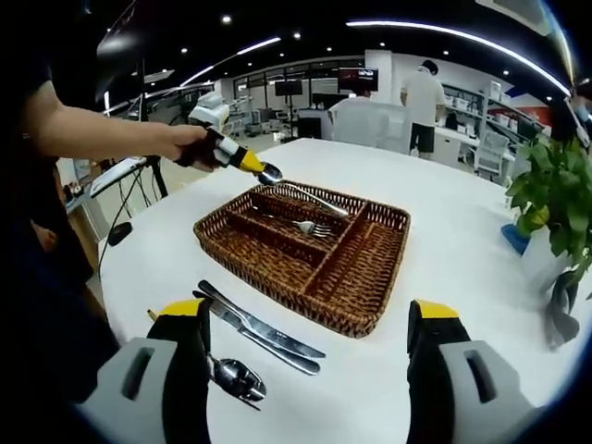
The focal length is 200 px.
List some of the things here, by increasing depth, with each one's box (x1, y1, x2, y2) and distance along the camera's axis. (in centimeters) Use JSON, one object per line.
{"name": "silver table knife", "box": [210, 300, 320, 376], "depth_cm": 17.6}
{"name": "silver table knife", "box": [198, 280, 326, 359], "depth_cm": 21.8}
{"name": "brown wicker basket", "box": [194, 182, 411, 338], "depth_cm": 27.7}
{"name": "silver fork", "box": [253, 206, 332, 238], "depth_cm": 37.3}
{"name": "white office chair", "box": [333, 101, 411, 154], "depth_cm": 93.4}
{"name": "black monitor", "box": [338, 68, 378, 92], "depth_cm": 230.2}
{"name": "black monitor", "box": [275, 80, 302, 96], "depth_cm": 339.2}
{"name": "white office chair", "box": [222, 118, 245, 137], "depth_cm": 378.7}

